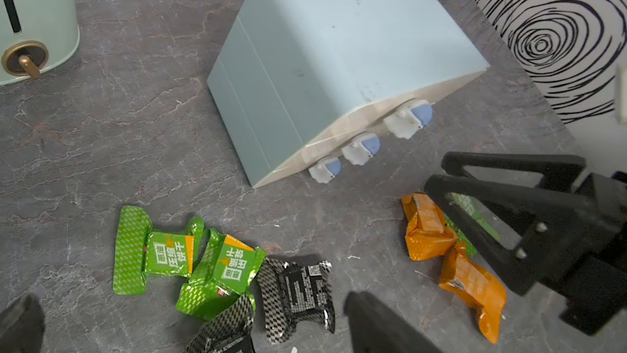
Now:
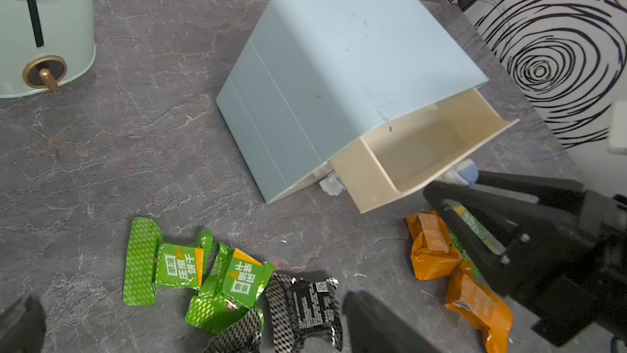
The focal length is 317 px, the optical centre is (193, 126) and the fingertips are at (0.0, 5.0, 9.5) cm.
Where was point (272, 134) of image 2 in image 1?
[262, 118]
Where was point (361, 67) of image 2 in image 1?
[351, 46]
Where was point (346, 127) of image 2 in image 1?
[327, 108]
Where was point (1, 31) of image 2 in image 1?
out of view
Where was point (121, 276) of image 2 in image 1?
[110, 266]
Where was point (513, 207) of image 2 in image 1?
[525, 195]
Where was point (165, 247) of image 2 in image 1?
[155, 235]
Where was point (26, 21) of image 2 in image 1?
out of view
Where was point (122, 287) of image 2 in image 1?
[111, 276]
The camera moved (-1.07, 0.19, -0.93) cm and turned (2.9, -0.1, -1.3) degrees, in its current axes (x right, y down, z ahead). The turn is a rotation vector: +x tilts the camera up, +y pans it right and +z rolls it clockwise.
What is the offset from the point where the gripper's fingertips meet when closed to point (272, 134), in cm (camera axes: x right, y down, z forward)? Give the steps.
In image 1: (262, 118)
Lens distortion: small
Corrected for the turn = (262, 118) rotated by (-2.9, 0.1, 1.3) degrees = (263, 136)
Shift in x = 263 - 272 = -9 px, too small to triangulate
Depth ≈ 30.5 cm
Right of the camera = (x - centre x) * depth / focal length = (272 - 193) * 30.5 / 317 = 7.6 cm
Down from the camera = (y - centre y) * depth / focal length = (134 - 126) * 30.5 / 317 = 0.8 cm
Offset = (right, down, depth) - fingertips = (7.6, 0.8, 30.5) - (0.0, 5.0, 9.5) = (7.6, -4.2, 21.0) cm
Would the fingertips close on that exact spot? no
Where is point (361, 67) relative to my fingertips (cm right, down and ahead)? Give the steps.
In image 1: (351, 46)
Lens distortion: small
Corrected for the turn = (351, 46) rotated by (-2.9, 0.1, 1.3) degrees = (352, 66)
Shift in x = 352 - 361 = -9 px, too small to triangulate
Depth ≈ 23.9 cm
Right of the camera ≈ 12.7 cm
Down from the camera ≈ -4.2 cm
Offset = (right, down, depth) - fingertips = (12.7, -4.2, 23.9) - (0.0, 5.0, 9.5) = (12.7, -9.2, 14.4) cm
Would the fingertips close on that exact spot? no
